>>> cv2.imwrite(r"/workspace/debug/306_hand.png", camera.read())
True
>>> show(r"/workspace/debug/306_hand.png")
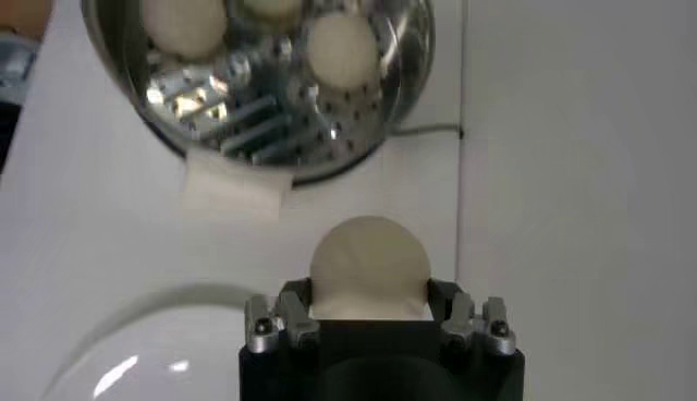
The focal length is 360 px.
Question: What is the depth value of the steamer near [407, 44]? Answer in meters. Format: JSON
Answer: {"answer_m": 0.360}

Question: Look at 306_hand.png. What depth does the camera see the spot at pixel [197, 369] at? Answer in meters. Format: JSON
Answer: {"answer_m": 0.427}

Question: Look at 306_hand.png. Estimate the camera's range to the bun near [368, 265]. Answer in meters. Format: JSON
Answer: {"answer_m": 0.226}

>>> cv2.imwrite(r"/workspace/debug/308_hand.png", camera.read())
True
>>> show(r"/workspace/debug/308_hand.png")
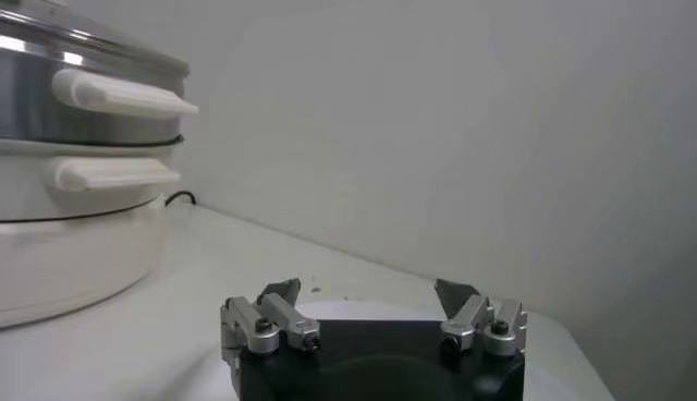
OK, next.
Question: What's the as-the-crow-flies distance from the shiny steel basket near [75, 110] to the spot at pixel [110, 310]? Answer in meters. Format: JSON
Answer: {"answer_m": 0.180}

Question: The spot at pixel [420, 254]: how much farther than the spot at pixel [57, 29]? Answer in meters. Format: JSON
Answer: {"answer_m": 0.331}

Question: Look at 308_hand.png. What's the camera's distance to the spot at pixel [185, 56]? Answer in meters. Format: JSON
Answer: {"answer_m": 0.606}

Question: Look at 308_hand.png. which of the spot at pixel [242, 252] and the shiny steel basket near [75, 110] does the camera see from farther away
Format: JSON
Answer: {"answer": "spot at pixel [242, 252]"}

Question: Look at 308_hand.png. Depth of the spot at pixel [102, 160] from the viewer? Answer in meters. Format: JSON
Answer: {"answer_m": 0.260}

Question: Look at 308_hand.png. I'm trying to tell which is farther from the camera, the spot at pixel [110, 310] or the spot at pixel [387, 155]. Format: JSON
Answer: {"answer": "spot at pixel [387, 155]"}

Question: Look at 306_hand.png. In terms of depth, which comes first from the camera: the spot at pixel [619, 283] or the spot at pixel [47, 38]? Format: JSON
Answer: {"answer": "spot at pixel [619, 283]"}

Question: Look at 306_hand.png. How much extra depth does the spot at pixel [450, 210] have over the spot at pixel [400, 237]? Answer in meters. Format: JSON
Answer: {"answer_m": 0.319}

